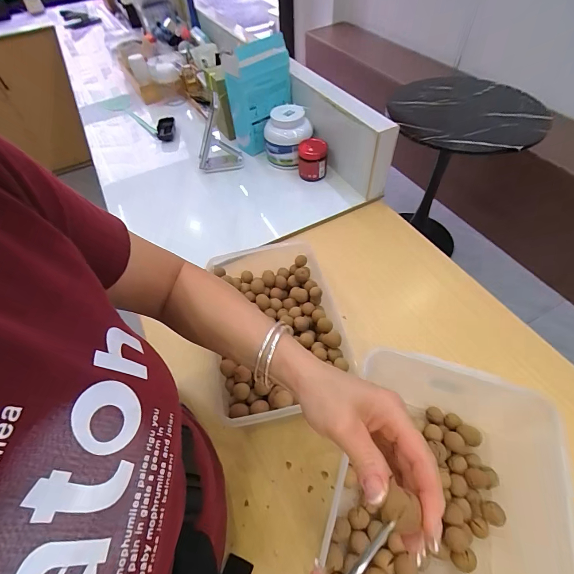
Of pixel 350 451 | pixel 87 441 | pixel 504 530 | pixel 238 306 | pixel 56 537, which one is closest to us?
pixel 56 537

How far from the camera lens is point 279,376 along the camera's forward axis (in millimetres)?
275

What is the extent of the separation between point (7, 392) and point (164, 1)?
1501 millimetres

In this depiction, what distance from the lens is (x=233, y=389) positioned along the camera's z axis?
42.3cm

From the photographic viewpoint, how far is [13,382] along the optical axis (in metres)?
0.15

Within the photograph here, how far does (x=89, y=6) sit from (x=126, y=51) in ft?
3.47

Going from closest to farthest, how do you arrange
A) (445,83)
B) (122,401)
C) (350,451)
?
1. (122,401)
2. (350,451)
3. (445,83)

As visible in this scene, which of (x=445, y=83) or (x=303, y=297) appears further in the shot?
(x=445, y=83)

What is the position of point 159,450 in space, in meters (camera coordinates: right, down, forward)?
(-0.084, 0.108, 0.205)

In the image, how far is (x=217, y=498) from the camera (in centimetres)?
35.6

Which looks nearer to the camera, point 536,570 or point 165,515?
point 165,515

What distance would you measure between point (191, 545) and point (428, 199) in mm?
1716

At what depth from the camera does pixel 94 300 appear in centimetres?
20.1

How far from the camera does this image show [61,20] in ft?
5.13

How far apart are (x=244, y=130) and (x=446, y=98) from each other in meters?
0.91

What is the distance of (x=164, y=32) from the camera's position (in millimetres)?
1063

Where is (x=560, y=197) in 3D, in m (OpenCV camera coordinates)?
(1.313, -0.428, 1.490)

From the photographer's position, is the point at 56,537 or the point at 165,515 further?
the point at 165,515

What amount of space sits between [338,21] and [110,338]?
2.61 meters

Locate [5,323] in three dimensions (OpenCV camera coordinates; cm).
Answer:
(-14.1, 1.8, 15.6)

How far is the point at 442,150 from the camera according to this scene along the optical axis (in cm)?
106.4

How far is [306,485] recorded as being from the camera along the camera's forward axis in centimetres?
42.1

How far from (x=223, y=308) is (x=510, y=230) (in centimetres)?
188.8
